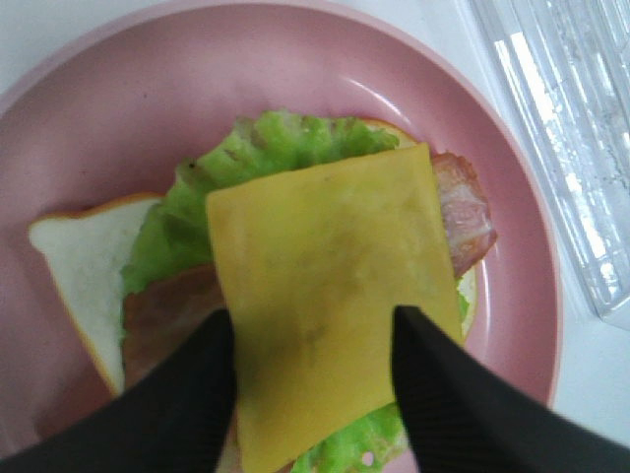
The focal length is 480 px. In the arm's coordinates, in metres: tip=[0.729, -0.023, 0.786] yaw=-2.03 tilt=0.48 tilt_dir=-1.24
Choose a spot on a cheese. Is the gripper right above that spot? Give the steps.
Cheese: at (325, 295)
Going straight down, the gripper lands at: (304, 336)
Offset right in the image ~ 0.006 m
Offset up in the image ~ 0.010 m
Image right, in the arm's axes = (cos(yaw), sin(yaw)) = (cos(-2.03), sin(-2.03)) = (-0.443, -0.896)
Image up, in the arm's axes = (-sin(yaw), cos(yaw)) = (0.896, -0.443)
Move = offset right * image right + offset up * image up = 0.006 * (-0.443, -0.896) + 0.010 * (0.896, -0.443) = (0.006, -0.010) m
Goal = tip + move = (0.729, -0.023) + (0.006, -0.010) = (0.735, -0.033) m
Distance to move = sqrt(0.006**2 + (-0.010)**2) = 0.012 m
Lined up (within 0.02 m)? 0.012 < 0.02, so yes
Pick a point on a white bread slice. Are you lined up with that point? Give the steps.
White bread slice: at (79, 246)
Going straight down, the gripper lands at: (304, 336)
Offset right in the image ~ -0.054 m
Offset up in the image ~ 0.022 m
Image right, in the arm's axes = (cos(yaw), sin(yaw)) = (cos(-2.03), sin(-2.03)) = (-0.443, -0.896)
Image up, in the arm's axes = (-sin(yaw), cos(yaw)) = (0.896, -0.443)
Move = offset right * image right + offset up * image up = -0.054 * (-0.443, -0.896) + 0.022 * (0.896, -0.443) = (0.044, 0.039) m
Goal = tip + move = (0.729, -0.023) + (0.044, 0.039) = (0.773, 0.016) m
Distance to move = sqrt(0.044**2 + 0.039**2) = 0.059 m
Lined up (within 0.02 m)? 0.059 >= 0.02, so no
